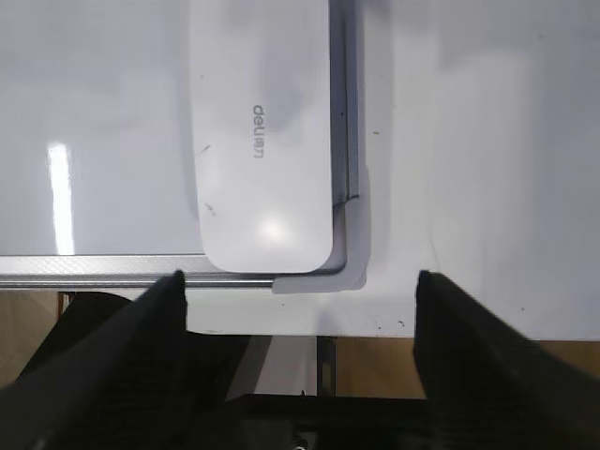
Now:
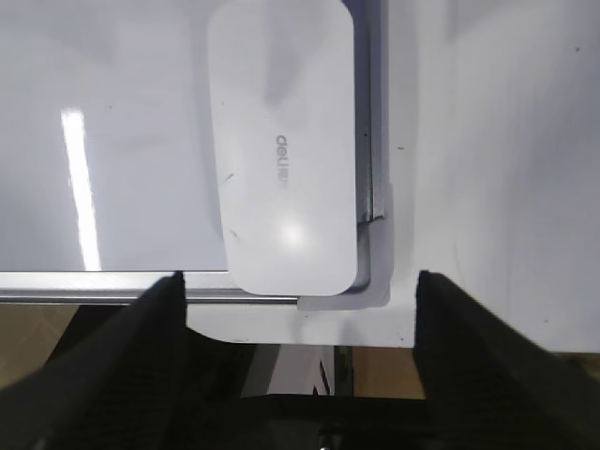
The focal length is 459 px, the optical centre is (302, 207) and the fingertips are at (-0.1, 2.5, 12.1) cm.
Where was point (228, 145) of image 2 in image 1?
[205, 116]
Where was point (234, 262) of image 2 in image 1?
[209, 237]
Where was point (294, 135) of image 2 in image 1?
[272, 105]
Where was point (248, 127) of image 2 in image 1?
[226, 97]
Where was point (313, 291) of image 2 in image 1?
[287, 268]
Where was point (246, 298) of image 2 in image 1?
[220, 281]
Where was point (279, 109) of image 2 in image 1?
[256, 82]
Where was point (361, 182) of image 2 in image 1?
[337, 161]
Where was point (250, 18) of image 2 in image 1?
out of view
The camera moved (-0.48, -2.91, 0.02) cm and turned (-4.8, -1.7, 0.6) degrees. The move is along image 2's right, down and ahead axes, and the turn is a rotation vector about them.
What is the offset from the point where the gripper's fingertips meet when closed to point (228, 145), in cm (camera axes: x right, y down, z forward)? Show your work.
Match in image 1: (205, 116)
Lens distortion: small
With the camera's turn undone = (205, 116) rotated by (4.8, 1.7, -0.6) degrees = (216, 77)
Disparity in y = 77 − 145 = -68 px
Pixels from centre = 77 − 207 = -130 px
Depth = (focal length × move down − pixels from centre × move ahead) / disparity = (459 × (-2.91) − (-130) × 0.02) / (-68) = (-1335.69 − (-2.6)) / (-68) = -1333.09 / (-68) = 19.6 cm
Right of the camera = (x − centre x) × depth / focal length = (228 − 302) × 19.6 / 459 = -3.2 cm
Down from the camera = (y − centre y) × depth / focal length = (145 − 207) × 19.6 / 459 = -2.6 cm
Offset = (right, down, depth) − fingertips = (-3.2, -2.6, 19.6) − (-0.1, 2.5, 12.1) = (-3.1, -5.1, 7.5) cm
Between the fingers? no
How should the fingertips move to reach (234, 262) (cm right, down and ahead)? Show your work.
Match in image 1: (209, 237)
Lens distortion: small
With the camera's turn undone = (209, 237) rotated by (4.8, 1.7, -0.6) degrees = (223, 199)
Disparity in y = 199 − 262 = -63 px
Pixels from centre = 199 − 207 = -8 px
Depth = (focal length × move down − pixels from centre × move ahead) / disparity = (459 × (-2.91) − (-8) × 0.02) / (-63) = (-1335.69 − (-0.16)) / (-63) = -1335.53 / (-63) = 21.2 cm
Right of the camera = (x − centre x) × depth / focal length = (234 − 302) × 21.2 / 459 = -3.1 cm
Down from the camera = (y − centre y) × depth / focal length = (262 − 207) × 21.2 / 459 = 2.5 cm
Offset = (right, down, depth) − fingertips = (-3.1, 2.5, 21.2) − (-0.1, 2.5, 12.1) = (-3.0, 0.0, 9.1) cm
Between the fingers? no
